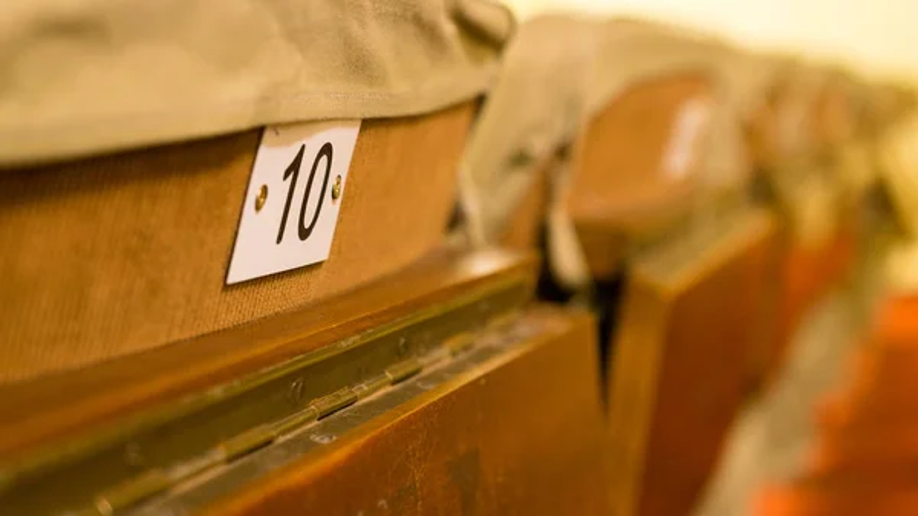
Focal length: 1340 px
Judging by eye, pixel 276,40 is 49.0 cm from the camera.
The distance from the camera to the white number plate comes out to 52.9 cm.
From the lens, the number 10 is about 53.8 cm away.
Of pixel 438,46 and pixel 101,169, nearest the camera position is pixel 101,169.
The depth of pixel 211,178 is 48.8 cm.
The distance of the white number plate at 292,198 from the number 10 at 305,202 is about 1.0 cm.
